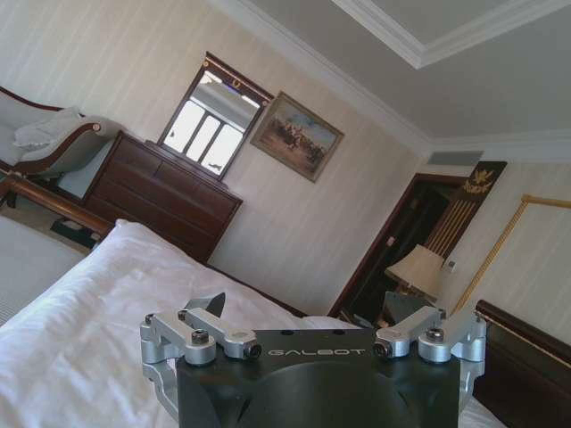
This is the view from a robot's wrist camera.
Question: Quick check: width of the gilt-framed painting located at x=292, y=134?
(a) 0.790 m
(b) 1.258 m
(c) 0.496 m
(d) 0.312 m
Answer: a

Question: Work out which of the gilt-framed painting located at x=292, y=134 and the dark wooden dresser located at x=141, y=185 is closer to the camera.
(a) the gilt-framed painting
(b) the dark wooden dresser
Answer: b

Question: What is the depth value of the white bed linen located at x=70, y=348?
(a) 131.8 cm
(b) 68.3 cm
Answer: b

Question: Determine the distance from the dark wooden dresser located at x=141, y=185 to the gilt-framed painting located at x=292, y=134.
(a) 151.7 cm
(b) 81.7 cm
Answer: a

